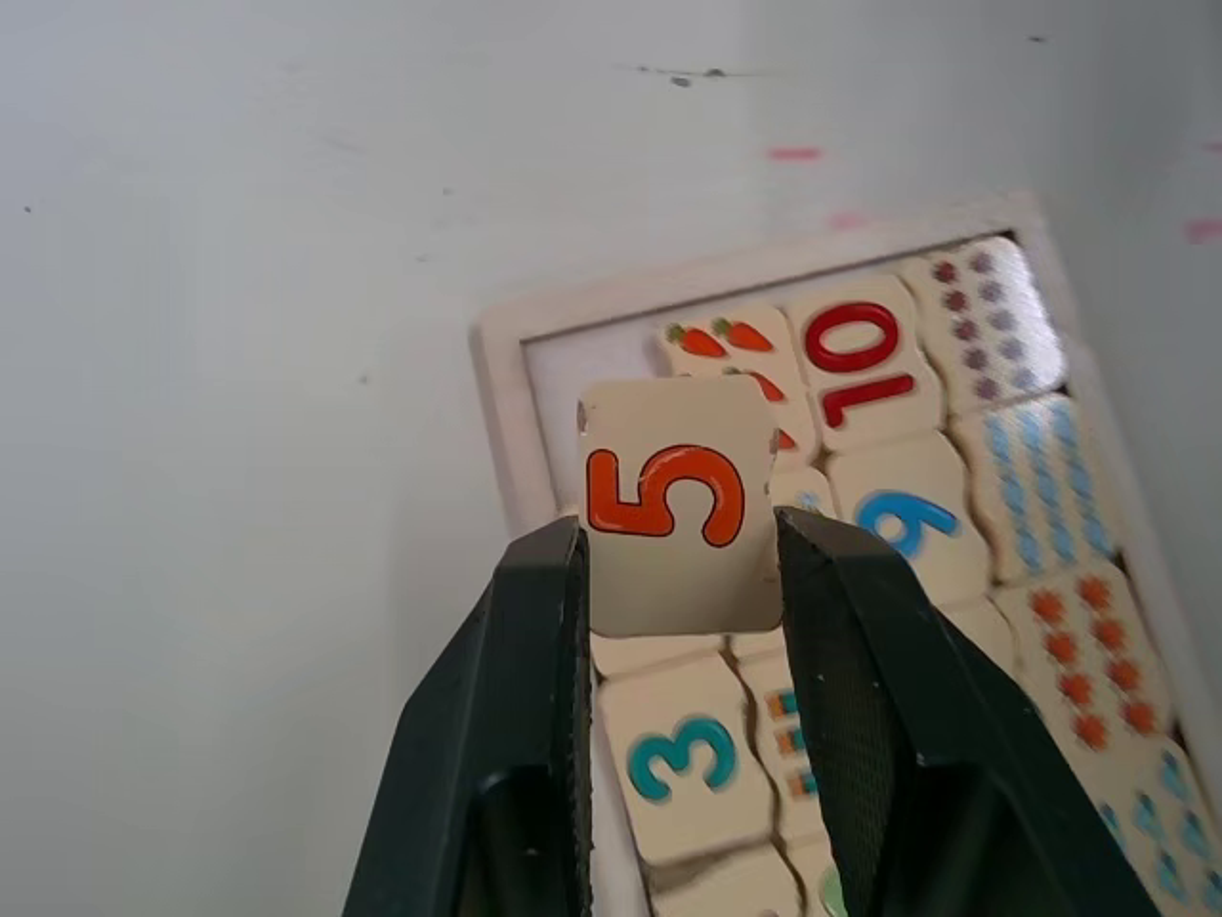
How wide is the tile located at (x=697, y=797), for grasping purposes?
26mm
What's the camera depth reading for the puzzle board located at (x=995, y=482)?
155mm
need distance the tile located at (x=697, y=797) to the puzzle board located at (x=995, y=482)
88mm
